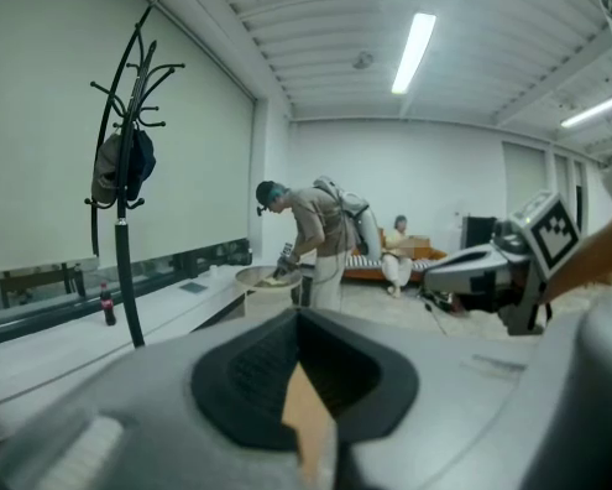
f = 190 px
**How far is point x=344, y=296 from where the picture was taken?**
Roughly 2.3 meters.

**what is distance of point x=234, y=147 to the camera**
Roughly 1.8 meters.

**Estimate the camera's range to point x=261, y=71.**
Roughly 1.6 meters.

